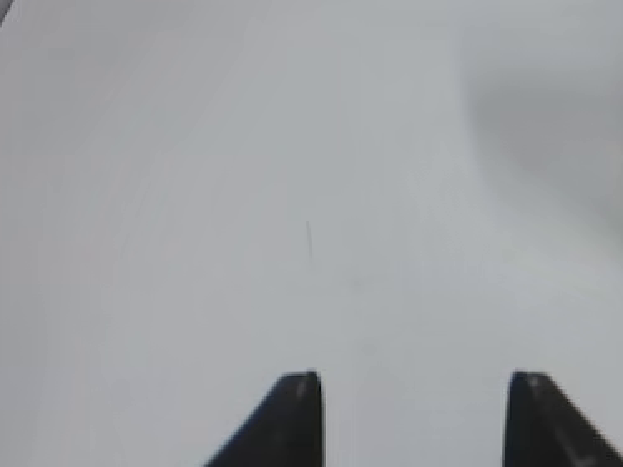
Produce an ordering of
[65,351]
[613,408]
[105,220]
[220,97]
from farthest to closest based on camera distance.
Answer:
[220,97] > [105,220] > [65,351] > [613,408]

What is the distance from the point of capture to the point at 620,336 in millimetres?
410

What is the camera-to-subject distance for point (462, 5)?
62.7cm

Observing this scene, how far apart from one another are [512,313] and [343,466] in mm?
121

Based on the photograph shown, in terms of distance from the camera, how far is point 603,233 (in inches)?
17.98

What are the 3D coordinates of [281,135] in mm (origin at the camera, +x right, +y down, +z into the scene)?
(-19, -64, 537)

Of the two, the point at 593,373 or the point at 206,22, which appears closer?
the point at 593,373

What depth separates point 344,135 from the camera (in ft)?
1.75

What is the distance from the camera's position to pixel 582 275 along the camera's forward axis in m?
0.44

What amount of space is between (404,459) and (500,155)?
0.710 feet

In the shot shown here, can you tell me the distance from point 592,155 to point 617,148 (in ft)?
0.06

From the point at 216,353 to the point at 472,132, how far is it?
0.22 m

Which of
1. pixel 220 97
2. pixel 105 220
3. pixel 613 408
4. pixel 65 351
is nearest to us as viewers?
pixel 613 408

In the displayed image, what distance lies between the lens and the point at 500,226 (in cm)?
46.7

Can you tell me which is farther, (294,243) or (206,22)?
(206,22)

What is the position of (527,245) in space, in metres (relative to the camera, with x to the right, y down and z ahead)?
(0.123, 0.007, 0.456)

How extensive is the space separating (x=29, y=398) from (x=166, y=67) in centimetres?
27.0

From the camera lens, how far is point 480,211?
0.48 meters

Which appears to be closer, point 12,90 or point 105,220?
point 105,220

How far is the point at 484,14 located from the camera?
0.62m

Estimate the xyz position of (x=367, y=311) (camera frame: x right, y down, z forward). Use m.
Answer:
(0.030, 0.042, 0.435)

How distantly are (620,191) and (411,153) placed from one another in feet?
0.43

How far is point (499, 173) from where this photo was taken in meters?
0.50
